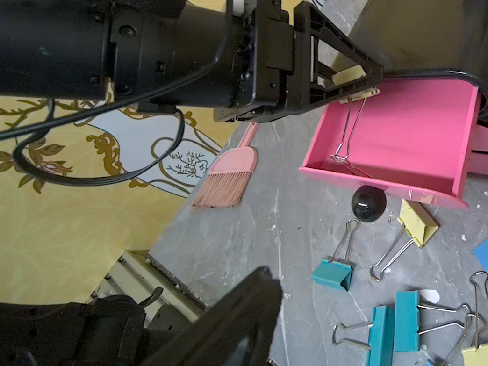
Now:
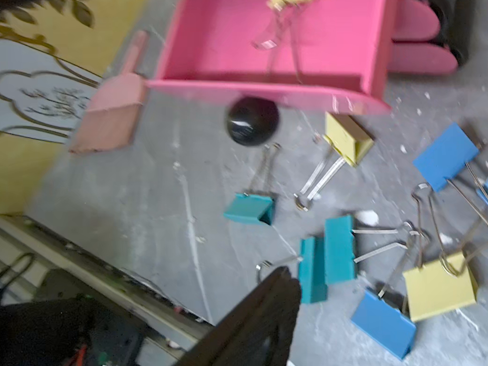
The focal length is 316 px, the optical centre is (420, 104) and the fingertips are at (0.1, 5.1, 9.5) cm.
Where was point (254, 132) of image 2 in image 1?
[370, 211]
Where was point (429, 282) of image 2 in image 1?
[483, 363]
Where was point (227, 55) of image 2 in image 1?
[350, 152]
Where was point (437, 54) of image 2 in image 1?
out of view
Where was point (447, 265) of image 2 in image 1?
out of view
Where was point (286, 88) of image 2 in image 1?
[397, 184]
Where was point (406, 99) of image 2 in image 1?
[468, 195]
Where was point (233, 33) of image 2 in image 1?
[354, 136]
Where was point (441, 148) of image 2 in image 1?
out of view
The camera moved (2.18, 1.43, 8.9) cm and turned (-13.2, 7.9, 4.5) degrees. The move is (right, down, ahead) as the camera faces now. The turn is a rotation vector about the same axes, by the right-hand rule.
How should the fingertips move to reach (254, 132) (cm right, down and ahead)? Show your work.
In image 1: (370, 211)
Lens distortion: small
Without the rotation = (370, 211) rotated by (13.2, -7.9, -4.5) degrees = (333, 142)
Parallax in x = 333 - 254 = 79 px
Pixels from centre = 333 - 420 = -87 px
Depth = (focal length · move right - pixels from centre · move ahead) / parallax = (316 · 2.18 - (-87) · 8.9) / 79 = (688.88 - (-774.3)) / 79 = 1463.18 / 79 = 18.5 cm
Right of the camera ≈ -9.8 cm
Down from the camera ≈ 1.5 cm
Offset = (right, down, depth) - fingertips = (-9.8, 1.5, 18.5) - (0.1, 5.1, 9.5) = (-9.9, -3.6, 9.0) cm
Between the fingers? no
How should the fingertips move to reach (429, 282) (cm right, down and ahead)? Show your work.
In image 1: (483, 363)
Lens distortion: small, but non-square pixels can throw off triangulation
Estimated depth ≈ 24.0 cm
Right of the camera ≈ 0.6 cm
Down from the camera ≈ 12.7 cm
Offset = (right, down, depth) - fingertips = (0.6, 12.7, 24.0) - (0.1, 5.1, 9.5) = (0.5, 7.6, 14.5) cm
Between the fingers? no
